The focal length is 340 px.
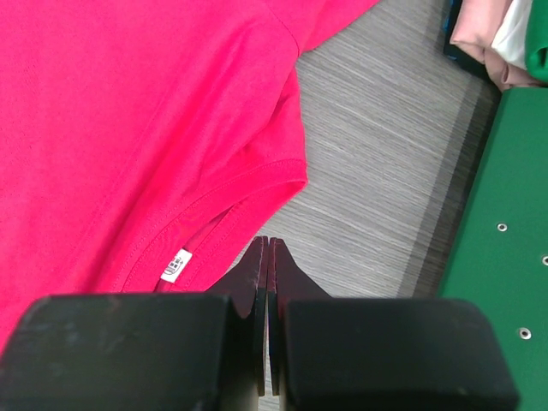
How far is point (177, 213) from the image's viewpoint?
0.766 ft

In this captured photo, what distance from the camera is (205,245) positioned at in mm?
251

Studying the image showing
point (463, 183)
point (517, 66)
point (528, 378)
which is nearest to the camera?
point (528, 378)

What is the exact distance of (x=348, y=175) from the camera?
28.5cm

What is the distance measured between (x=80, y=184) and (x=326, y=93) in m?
0.202

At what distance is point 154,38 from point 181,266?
169mm

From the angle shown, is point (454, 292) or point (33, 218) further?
point (454, 292)

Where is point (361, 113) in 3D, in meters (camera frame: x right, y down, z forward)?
(0.074, -0.079, 0.287)

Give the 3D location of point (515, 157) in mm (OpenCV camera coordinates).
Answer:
(186, -37, 256)

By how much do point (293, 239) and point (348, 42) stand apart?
17.4 cm

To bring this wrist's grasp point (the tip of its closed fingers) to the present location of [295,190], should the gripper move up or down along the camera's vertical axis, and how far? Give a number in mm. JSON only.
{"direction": "up", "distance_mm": 29}

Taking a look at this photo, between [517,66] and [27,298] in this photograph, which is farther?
[517,66]

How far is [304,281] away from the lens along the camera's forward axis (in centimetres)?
9.4

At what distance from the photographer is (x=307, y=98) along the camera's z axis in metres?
0.276

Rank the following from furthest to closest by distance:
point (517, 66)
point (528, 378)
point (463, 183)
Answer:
point (463, 183) > point (517, 66) > point (528, 378)

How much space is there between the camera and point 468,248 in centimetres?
25.5

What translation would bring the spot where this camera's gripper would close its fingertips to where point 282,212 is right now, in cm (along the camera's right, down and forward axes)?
(0.8, -1.2, 12.2)

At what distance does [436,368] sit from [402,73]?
1.026ft

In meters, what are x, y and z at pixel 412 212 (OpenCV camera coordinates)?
(0.122, 0.007, 0.299)

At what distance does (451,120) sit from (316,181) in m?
0.146

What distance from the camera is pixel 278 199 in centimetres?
26.1

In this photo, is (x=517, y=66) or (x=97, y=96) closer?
(x=97, y=96)

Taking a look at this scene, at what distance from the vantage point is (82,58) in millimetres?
233

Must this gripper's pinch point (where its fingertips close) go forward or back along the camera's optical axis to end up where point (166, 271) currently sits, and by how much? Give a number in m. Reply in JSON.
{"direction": "forward", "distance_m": 0.091}

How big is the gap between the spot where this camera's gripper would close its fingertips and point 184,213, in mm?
107

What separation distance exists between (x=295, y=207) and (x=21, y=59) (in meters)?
0.219

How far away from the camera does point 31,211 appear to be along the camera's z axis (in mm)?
225
